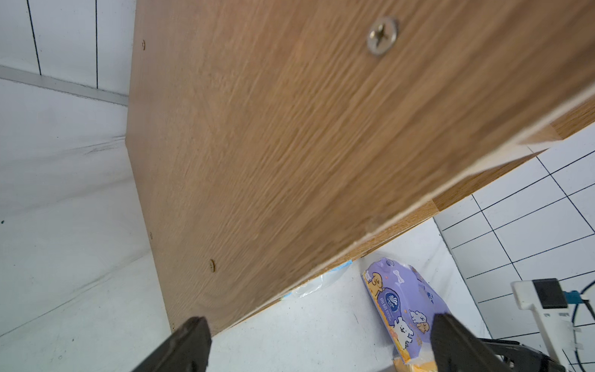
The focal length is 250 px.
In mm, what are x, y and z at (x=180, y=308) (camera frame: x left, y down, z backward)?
(105, 104, -235)

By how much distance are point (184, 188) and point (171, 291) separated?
11.7 cm

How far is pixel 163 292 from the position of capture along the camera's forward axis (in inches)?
10.97

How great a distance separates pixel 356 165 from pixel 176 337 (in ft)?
0.255

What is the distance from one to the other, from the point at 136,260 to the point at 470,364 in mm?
317

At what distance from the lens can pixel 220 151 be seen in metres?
0.141

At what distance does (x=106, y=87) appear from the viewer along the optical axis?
375 millimetres

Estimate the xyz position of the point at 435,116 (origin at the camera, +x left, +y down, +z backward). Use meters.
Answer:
(-0.032, -0.015, -0.057)

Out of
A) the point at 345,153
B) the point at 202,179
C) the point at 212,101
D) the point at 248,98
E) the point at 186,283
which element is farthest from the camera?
the point at 186,283

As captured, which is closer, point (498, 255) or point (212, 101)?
point (212, 101)

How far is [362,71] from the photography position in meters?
0.068

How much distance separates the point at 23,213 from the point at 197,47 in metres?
0.261

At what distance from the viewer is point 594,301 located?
1.601 feet

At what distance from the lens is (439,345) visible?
0.275 ft

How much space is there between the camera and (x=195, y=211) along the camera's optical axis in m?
0.179

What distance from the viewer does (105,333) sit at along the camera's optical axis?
246 mm

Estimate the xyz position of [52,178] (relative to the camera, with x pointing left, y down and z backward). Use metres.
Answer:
(0.268, -0.008, -0.285)

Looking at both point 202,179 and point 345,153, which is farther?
point 202,179

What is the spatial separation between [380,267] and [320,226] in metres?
0.376

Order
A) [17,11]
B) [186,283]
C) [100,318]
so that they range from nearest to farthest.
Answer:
[186,283] → [100,318] → [17,11]

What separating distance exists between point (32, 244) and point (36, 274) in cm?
2.9

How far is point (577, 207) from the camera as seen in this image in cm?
50.6

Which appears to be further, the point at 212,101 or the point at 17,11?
the point at 17,11
